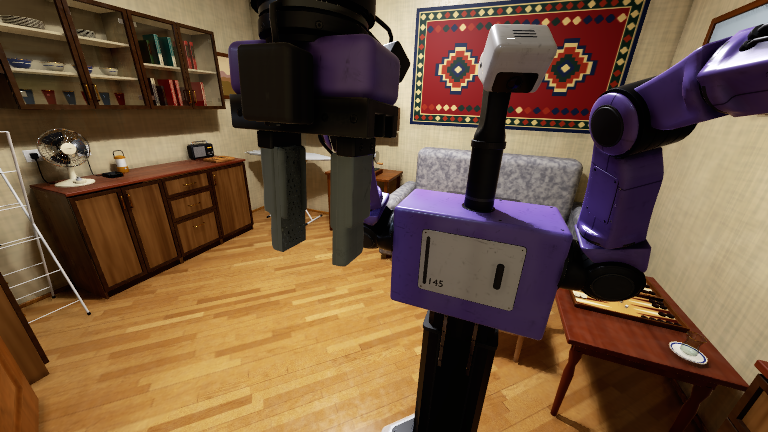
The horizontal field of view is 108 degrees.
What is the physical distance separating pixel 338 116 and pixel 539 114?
3.137 metres

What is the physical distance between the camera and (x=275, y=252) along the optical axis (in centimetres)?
300.2

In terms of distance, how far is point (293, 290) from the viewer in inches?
94.70

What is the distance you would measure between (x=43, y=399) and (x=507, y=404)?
2463 mm

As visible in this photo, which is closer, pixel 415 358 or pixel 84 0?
pixel 415 358

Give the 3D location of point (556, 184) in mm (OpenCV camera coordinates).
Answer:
(1590, -290, 2600)

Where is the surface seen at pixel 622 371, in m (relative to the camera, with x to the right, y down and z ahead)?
(1.479, 0.964, 1.750)

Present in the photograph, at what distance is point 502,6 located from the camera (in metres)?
2.561

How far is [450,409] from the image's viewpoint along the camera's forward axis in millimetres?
988

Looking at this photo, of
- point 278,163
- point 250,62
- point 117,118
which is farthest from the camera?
point 117,118

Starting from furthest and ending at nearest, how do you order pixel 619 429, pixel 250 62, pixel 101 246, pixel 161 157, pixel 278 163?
1. pixel 161 157
2. pixel 101 246
3. pixel 619 429
4. pixel 278 163
5. pixel 250 62

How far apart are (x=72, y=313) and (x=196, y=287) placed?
30.50 inches

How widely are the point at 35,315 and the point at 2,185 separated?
94.2cm

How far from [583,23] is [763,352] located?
252.0 centimetres

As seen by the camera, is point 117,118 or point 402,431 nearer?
point 402,431

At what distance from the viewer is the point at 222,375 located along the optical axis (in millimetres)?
1644

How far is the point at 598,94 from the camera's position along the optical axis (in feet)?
8.254

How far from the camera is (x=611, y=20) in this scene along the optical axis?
232.9 centimetres

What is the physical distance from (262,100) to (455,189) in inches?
115.89

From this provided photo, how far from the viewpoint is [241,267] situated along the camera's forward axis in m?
2.713

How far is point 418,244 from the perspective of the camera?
605 millimetres

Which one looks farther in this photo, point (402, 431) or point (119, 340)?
point (119, 340)

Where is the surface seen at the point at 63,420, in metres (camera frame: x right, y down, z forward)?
(-1.580, 1.008, 1.391)
